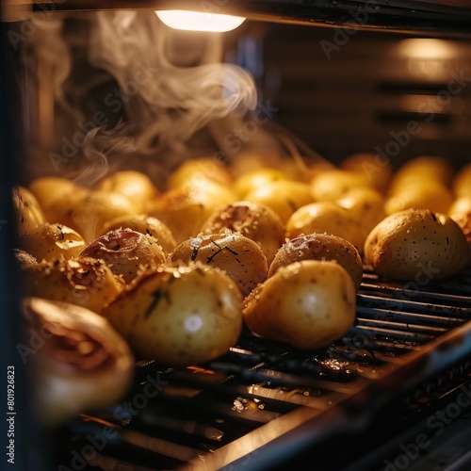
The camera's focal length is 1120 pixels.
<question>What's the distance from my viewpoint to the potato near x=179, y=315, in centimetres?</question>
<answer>53.8 centimetres</answer>
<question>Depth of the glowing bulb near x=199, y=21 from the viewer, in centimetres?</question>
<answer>75.2 centimetres</answer>
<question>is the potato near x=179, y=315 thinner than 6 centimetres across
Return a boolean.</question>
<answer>true</answer>
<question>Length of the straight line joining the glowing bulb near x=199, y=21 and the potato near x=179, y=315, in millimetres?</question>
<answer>281 millimetres</answer>
